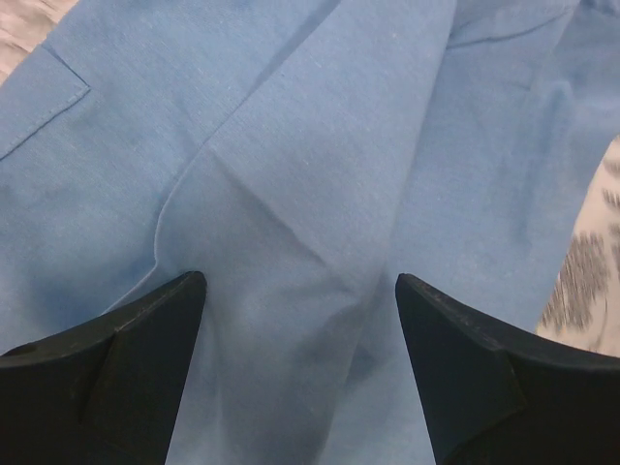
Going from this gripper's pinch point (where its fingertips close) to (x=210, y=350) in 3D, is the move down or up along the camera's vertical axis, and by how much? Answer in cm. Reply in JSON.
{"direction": "down", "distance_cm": 2.5}

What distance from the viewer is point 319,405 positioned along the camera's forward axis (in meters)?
0.151

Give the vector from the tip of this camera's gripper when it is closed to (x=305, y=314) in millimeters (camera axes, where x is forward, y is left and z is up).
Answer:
(0, -3, -13)

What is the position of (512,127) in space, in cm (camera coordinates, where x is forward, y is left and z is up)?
(18.4, -10.3, 5.3)

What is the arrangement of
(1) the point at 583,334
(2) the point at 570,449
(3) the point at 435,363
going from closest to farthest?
(2) the point at 570,449 < (3) the point at 435,363 < (1) the point at 583,334

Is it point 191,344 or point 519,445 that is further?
point 191,344

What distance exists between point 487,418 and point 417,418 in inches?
3.73

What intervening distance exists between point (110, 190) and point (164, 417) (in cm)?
8.0

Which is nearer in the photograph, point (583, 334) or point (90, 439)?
point (90, 439)

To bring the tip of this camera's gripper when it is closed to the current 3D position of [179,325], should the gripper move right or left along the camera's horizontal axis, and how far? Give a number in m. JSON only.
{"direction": "left", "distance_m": 0.038}

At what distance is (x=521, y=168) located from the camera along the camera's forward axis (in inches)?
7.28

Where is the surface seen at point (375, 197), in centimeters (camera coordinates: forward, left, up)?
(15.4, -3.0, 1.6)

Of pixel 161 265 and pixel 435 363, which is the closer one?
pixel 435 363

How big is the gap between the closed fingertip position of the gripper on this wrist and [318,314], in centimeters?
1.5

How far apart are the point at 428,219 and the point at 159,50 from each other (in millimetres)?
129

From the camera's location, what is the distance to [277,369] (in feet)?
0.479

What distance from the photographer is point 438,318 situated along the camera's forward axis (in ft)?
0.344

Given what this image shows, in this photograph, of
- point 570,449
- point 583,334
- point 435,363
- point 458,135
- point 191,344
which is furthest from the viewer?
point 583,334

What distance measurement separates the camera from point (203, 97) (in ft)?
0.470

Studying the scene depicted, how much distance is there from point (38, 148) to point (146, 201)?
0.040 metres

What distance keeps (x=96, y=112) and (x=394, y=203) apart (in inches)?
4.69

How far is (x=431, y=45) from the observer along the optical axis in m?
0.161

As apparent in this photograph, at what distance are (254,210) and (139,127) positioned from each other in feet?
0.171

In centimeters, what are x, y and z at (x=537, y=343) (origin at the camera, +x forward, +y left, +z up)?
(8.0, -5.0, -2.3)

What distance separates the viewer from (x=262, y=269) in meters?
0.148

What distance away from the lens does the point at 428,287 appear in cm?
12.6

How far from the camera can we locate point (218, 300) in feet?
0.478
